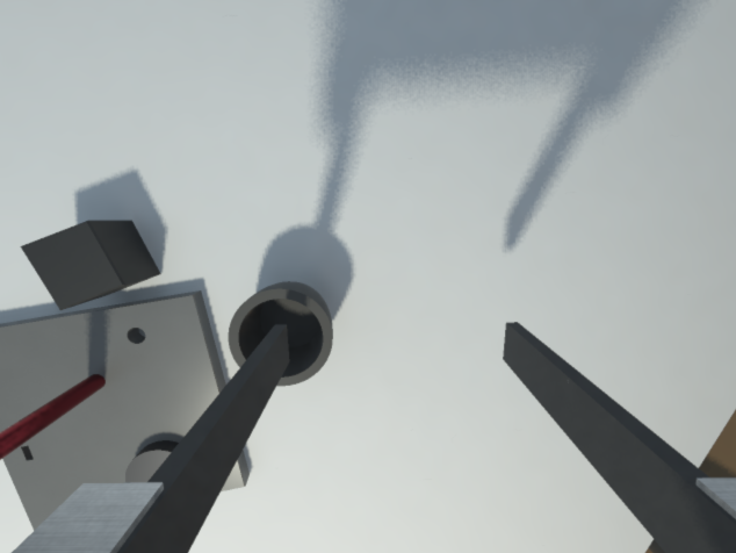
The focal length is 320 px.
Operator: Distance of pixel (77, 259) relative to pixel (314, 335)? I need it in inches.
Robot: approx. 4.7 in
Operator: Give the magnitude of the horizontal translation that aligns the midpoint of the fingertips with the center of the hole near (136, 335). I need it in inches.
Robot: approx. 5.4 in
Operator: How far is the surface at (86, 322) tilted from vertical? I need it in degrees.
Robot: approx. 90°
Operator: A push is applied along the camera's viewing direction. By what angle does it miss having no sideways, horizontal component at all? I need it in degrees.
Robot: approx. 11°
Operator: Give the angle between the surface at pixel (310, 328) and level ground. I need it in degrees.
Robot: approx. 1°
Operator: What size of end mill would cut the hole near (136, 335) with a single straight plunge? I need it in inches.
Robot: approx. 0.4 in
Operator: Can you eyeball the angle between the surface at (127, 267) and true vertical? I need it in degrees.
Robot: approx. 0°
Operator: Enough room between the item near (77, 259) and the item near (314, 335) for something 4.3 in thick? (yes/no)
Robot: no
